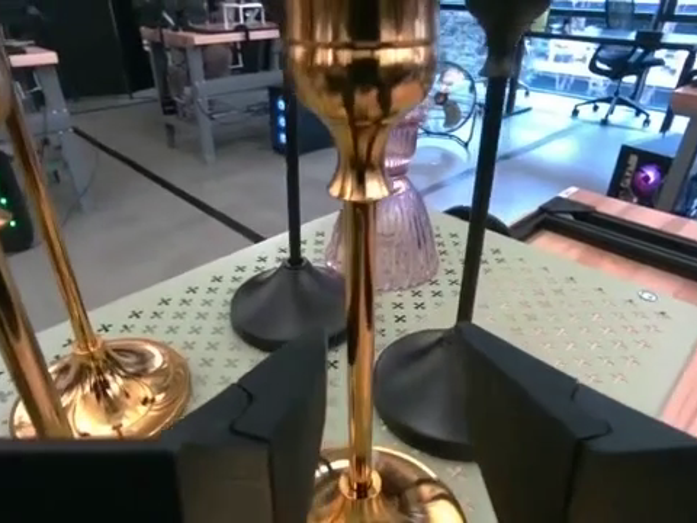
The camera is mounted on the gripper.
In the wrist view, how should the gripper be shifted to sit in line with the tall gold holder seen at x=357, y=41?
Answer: left: 0.9 cm and up: 6.4 cm
